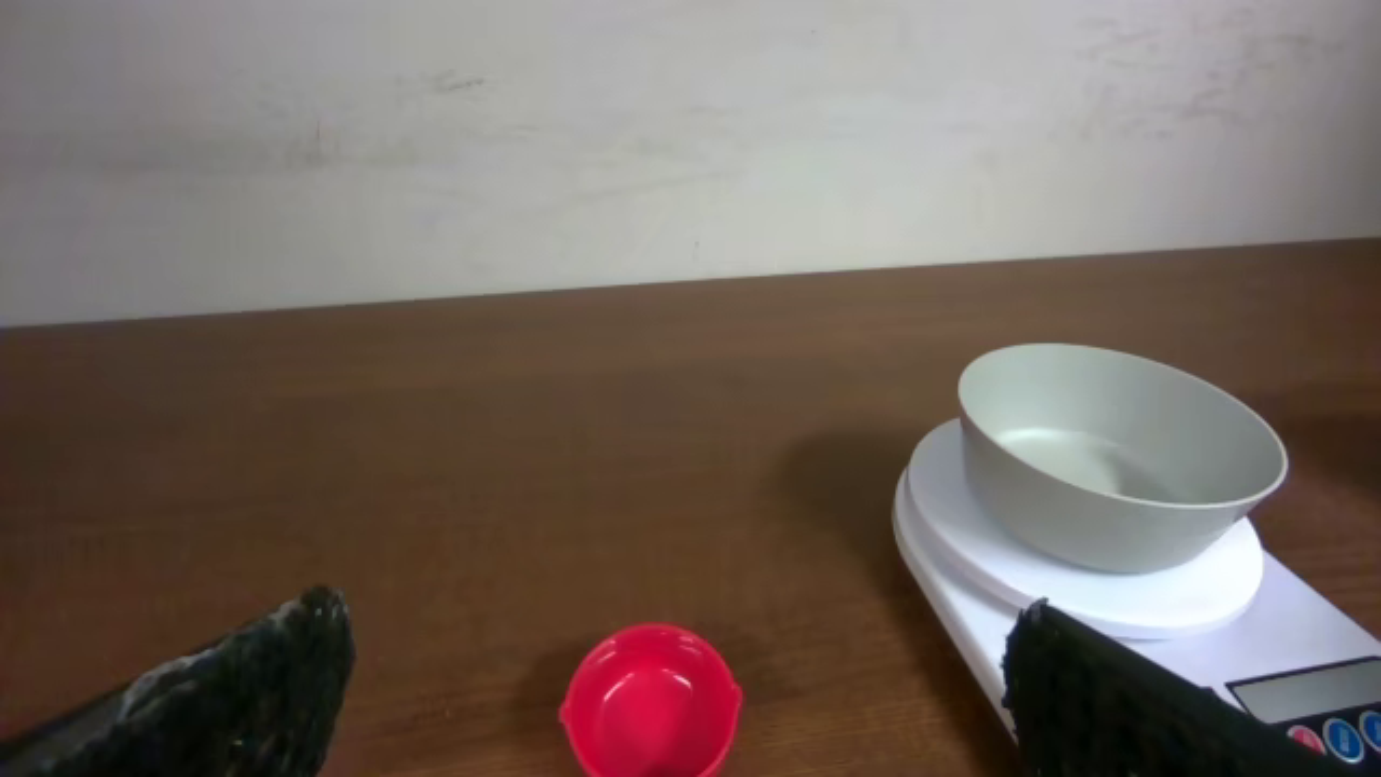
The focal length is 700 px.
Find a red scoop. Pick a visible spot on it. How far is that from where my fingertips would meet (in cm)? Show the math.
Where the fingertips would meet: at (685, 637), depth ~ 9.5 cm
Red scoop: at (646, 698), depth ~ 25.3 cm
Forward = object depth - fingertip depth = 25.3 - 9.5 = 15.8 cm
Right of the fingertips ~ -1.6 cm
Down from the fingertips ~ 7.8 cm
Distance = sqrt(forward**2 + right**2 + down**2) = sqrt(15.8**2 + (-1.6)**2 + 7.8**2) = 17.7 cm
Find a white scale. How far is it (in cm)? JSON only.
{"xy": [946, 549], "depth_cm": 29.5}
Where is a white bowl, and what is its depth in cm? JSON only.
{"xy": [1123, 458], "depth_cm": 32.6}
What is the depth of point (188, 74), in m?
0.50
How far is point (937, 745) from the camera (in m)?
0.25
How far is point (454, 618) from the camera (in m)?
0.30
